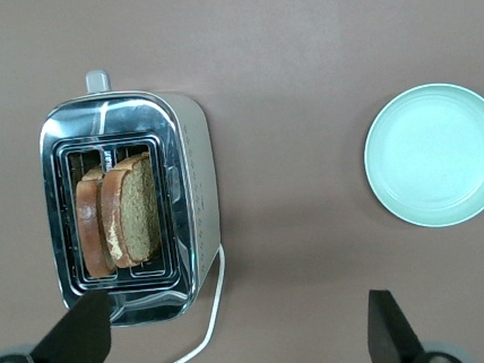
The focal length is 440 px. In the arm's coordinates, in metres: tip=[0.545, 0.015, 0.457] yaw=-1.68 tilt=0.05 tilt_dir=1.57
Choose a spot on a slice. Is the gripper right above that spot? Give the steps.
Slice: at (130, 216)
Going straight down, the gripper lands at: (278, 144)
Offset right in the image ≈ -0.141 m
Offset up in the image ≈ -0.046 m
Image right, in the arm's axes = (cos(yaw), sin(yaw)) = (cos(-1.68), sin(-1.68)) = (-0.109, -0.994)
Image up, in the arm's axes = (-sin(yaw), cos(yaw)) = (0.994, -0.109)
Move = offset right · image right + offset up · image up = -0.141 · (-0.109, -0.994) + (-0.046) · (0.994, -0.109) = (-0.030, 0.145) m
Target = tip + move = (0.545, 0.015) + (-0.030, 0.145) = (0.515, 0.160) m
Length of the move = √((-0.030)² + 0.145²) = 0.148 m
Lined up (within 0.02 m)? 0.148 ≥ 0.02, so no
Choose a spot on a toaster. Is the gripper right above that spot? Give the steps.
Toaster: at (102, 127)
Going straight down, the gripper lands at: (278, 144)
Offset right in the image ≈ -0.175 m
Offset up in the image ≈ 0.042 m
Image right, in the arm's axes = (cos(yaw), sin(yaw)) = (cos(-1.68), sin(-1.68)) = (-0.109, -0.994)
Image up, in the arm's axes = (-sin(yaw), cos(yaw)) = (0.994, -0.109)
Move = offset right · image right + offset up · image up = -0.175 · (-0.109, -0.994) + 0.042 · (0.994, -0.109) = (0.061, 0.169) m
Target = tip + move = (0.545, 0.015) + (0.061, 0.169) = (0.606, 0.184) m
Length of the move = √(0.061² + 0.169²) = 0.180 m
Lined up (within 0.02 m)? 0.180 ≥ 0.02, so no
